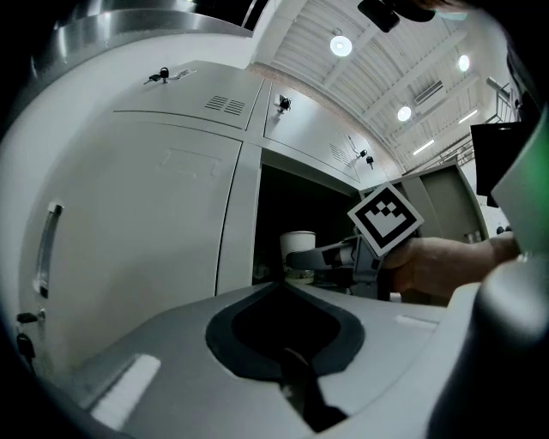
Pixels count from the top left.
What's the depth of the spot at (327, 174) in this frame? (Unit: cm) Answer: roughly 23.7 cm
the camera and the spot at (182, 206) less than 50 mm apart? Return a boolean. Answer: false
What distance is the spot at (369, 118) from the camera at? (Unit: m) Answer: roughly 2.469 m
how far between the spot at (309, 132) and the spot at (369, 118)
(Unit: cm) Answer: roughly 404.4 cm
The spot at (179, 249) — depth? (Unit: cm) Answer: roughly 9.3 cm
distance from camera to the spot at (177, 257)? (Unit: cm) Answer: roughly 9.0 cm
